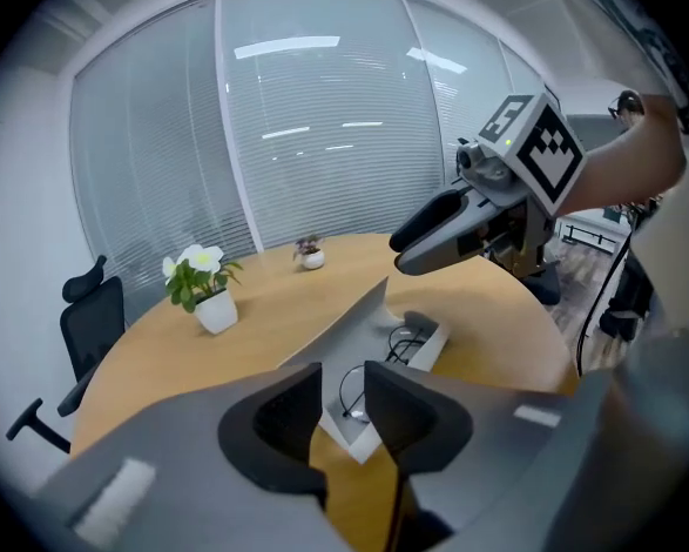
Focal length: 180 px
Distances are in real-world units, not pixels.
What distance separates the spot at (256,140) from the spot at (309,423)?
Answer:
Somewhere around 0.954 meters.
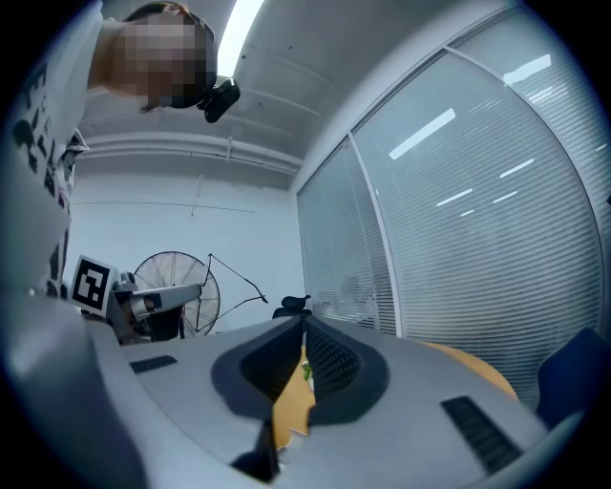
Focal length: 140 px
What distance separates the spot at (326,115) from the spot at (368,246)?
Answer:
Somewhere around 1.707 meters.
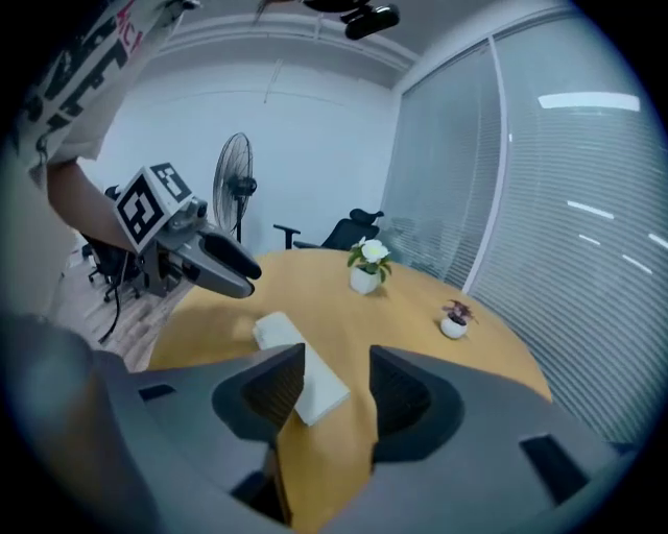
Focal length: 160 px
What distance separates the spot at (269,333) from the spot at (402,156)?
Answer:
Somewhere around 1.613 meters.
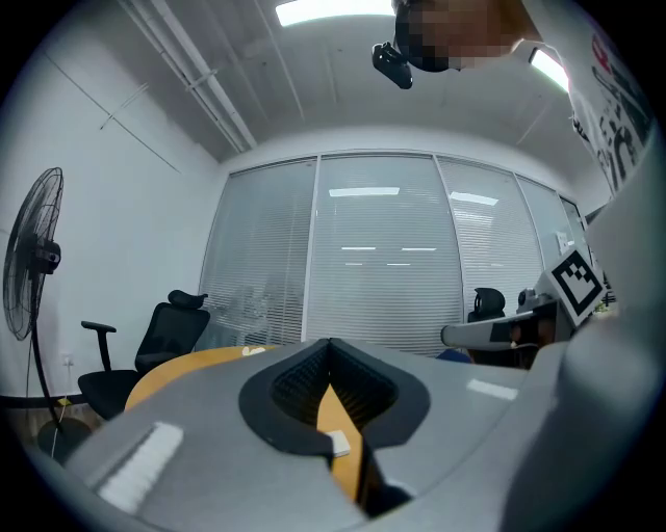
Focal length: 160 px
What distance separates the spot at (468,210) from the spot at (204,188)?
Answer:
Somewhere around 2.609 meters.
